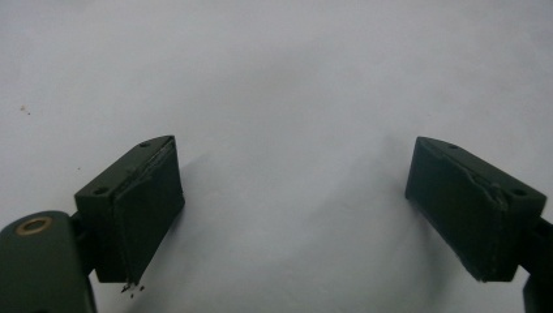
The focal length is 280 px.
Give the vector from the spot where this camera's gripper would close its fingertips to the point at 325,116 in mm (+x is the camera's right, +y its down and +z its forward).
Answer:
(10, -18, 5)

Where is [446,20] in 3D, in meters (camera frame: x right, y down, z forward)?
(0.085, -0.068, 0.141)

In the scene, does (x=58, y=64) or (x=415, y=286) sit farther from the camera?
(x=58, y=64)

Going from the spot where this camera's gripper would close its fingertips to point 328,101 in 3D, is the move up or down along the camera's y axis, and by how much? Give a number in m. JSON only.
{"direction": "up", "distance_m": 0.026}

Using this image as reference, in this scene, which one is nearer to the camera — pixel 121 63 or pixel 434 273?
pixel 434 273

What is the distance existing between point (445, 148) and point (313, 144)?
0.04m

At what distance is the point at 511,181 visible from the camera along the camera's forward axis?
0.218 feet

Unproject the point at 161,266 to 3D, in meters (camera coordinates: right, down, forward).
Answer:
(-0.038, 0.036, 0.092)

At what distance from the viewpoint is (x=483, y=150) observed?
112 mm

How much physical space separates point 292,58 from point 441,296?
0.11m

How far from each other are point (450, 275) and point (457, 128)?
5.8 cm

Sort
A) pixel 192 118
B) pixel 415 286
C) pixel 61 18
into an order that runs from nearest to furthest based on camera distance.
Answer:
pixel 415 286 < pixel 192 118 < pixel 61 18

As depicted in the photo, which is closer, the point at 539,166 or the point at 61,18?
the point at 539,166

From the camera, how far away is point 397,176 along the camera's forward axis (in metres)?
0.11

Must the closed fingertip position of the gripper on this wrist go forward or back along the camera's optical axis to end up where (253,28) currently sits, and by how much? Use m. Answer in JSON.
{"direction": "forward", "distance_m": 0.024}

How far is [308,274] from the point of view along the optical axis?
0.304 ft

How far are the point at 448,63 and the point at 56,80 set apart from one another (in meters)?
0.17

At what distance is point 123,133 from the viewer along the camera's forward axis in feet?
0.36

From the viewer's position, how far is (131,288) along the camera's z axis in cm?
8.9

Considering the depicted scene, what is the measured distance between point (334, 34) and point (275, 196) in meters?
0.08

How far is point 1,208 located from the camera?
0.323 feet

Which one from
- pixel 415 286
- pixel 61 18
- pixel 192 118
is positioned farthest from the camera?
pixel 61 18

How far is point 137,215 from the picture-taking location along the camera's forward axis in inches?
2.71

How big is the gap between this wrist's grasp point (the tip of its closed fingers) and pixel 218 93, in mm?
46

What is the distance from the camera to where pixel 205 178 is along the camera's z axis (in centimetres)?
10.5

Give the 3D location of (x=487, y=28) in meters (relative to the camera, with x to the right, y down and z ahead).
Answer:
(0.104, -0.064, 0.139)

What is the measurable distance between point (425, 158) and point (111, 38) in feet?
0.46
